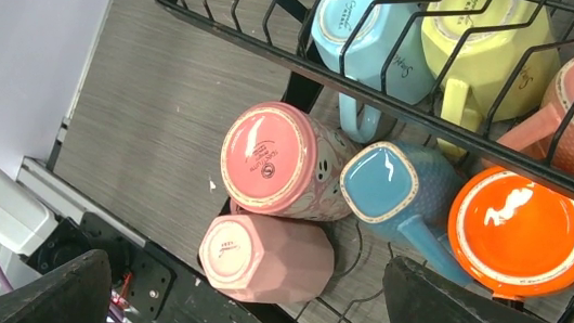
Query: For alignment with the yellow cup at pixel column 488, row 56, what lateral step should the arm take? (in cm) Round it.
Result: right by 15 cm
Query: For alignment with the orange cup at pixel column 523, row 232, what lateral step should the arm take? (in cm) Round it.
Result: right by 16 cm
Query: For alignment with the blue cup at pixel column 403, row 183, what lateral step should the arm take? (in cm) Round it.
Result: right by 10 cm
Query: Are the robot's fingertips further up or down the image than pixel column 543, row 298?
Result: up
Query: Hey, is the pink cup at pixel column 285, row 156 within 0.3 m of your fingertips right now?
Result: yes
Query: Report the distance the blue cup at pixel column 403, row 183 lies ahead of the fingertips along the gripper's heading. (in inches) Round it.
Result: approx. 5 in
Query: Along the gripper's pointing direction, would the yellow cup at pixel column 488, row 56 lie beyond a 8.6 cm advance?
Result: yes
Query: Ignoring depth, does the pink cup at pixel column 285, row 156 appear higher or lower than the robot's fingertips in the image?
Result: higher
